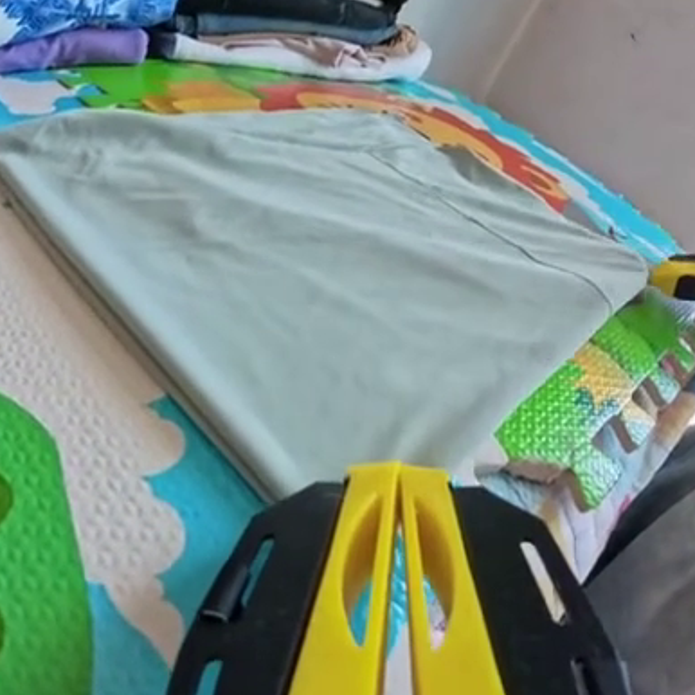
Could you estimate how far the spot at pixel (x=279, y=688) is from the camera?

Approximately 6.3 centimetres.

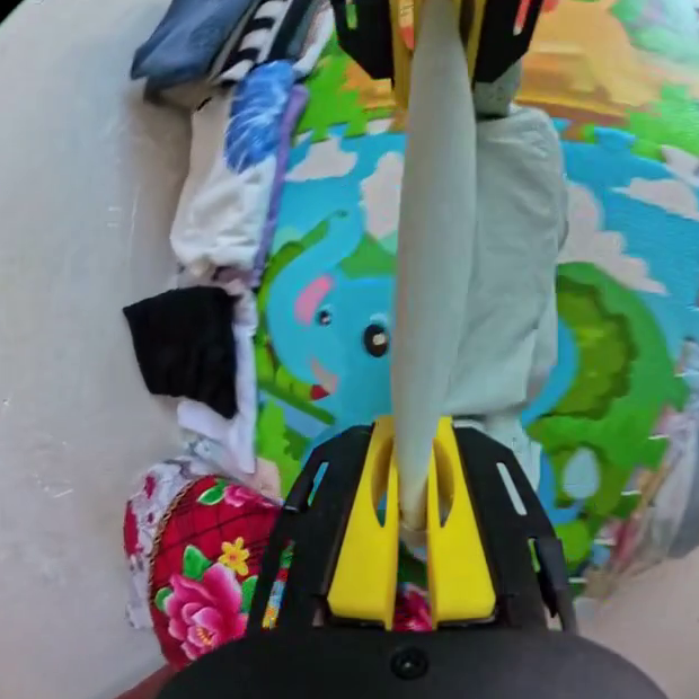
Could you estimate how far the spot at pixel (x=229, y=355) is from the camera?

Approximately 68.5 centimetres.

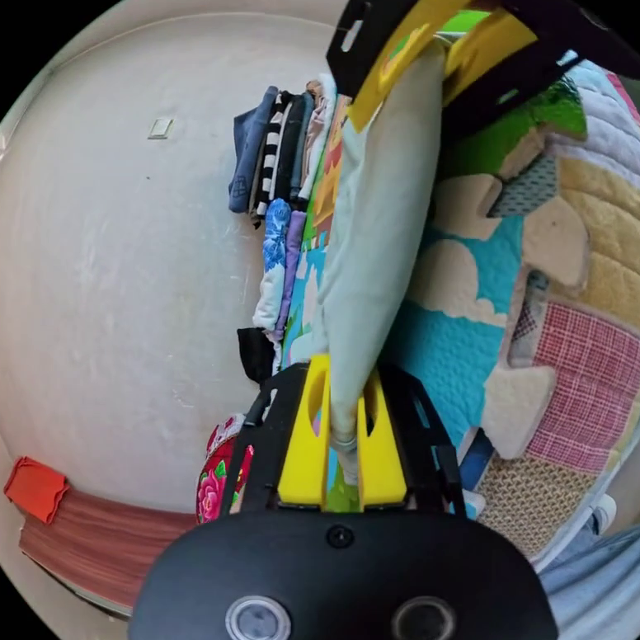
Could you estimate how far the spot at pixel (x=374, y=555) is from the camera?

Approximately 3.3 centimetres.

